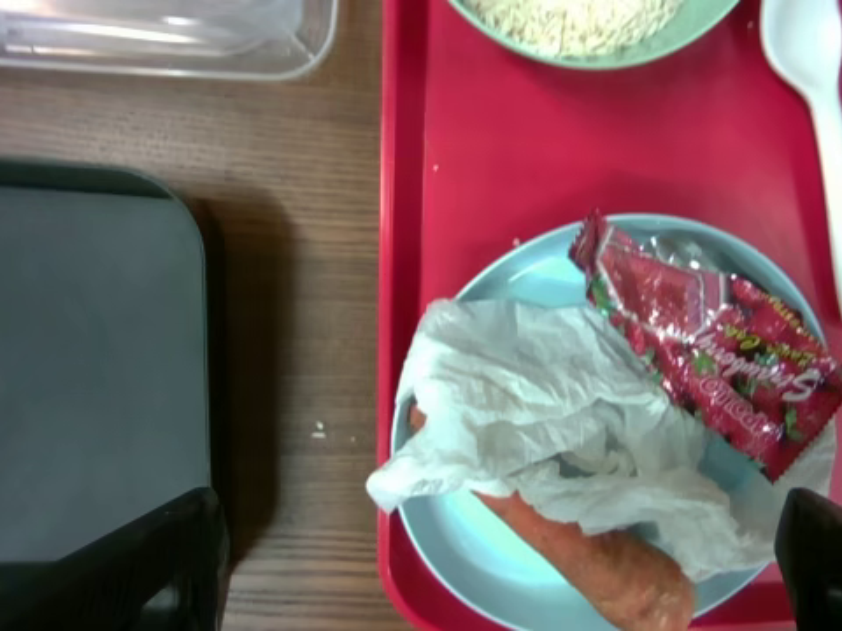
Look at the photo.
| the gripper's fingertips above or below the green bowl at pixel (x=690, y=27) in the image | below |
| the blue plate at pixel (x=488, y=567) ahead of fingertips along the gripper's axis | 103 millimetres |
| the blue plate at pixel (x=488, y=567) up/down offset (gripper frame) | 134 millimetres down |
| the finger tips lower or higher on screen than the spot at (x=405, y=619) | higher |
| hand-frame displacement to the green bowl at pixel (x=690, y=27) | 59 millimetres right / 76 millimetres up / 131 millimetres forward |
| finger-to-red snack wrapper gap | 167 millimetres |
